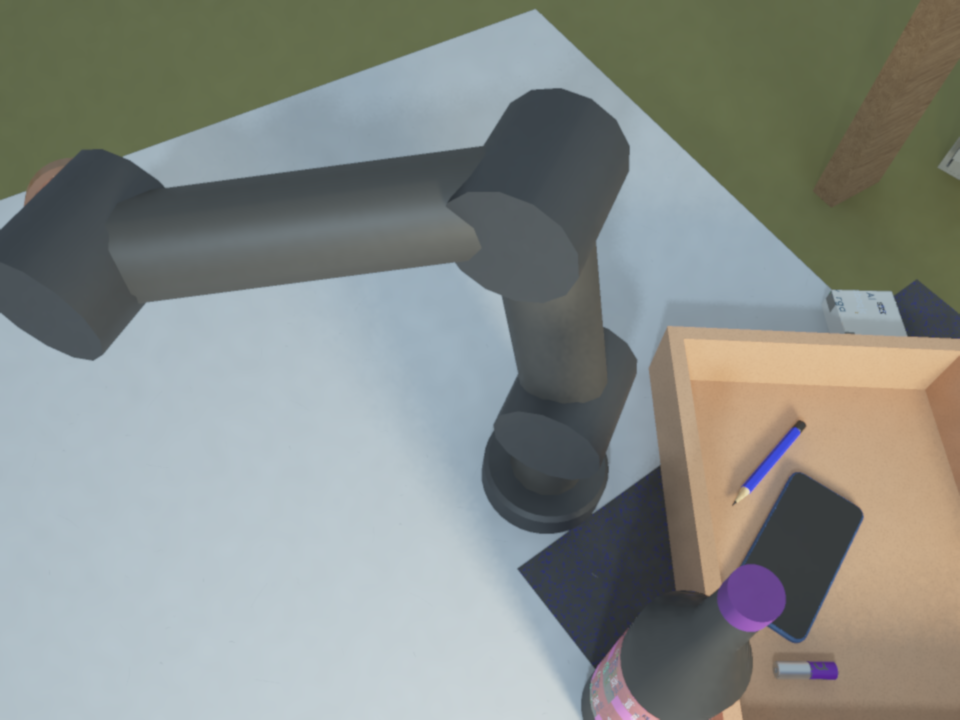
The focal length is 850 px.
range the battery seen at 805,670 to the phone seen at 804,549 = 11 centimetres
range pixel 573,147 to the bottle seen at 686,652 = 30 centimetres
range pixel 435,227 to the pencil seen at 770,460 = 47 centimetres
range pixel 468,65 to pixel 855,435 = 65 centimetres
